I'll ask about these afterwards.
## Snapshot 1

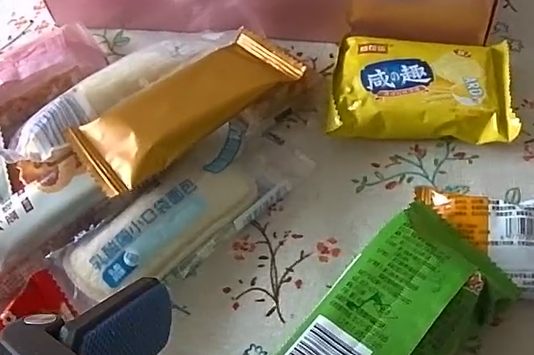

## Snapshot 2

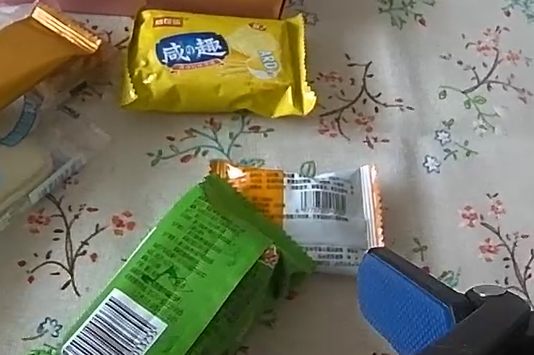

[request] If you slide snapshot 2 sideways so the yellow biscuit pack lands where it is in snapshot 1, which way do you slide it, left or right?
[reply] Right
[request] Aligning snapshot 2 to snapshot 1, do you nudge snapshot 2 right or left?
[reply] Right
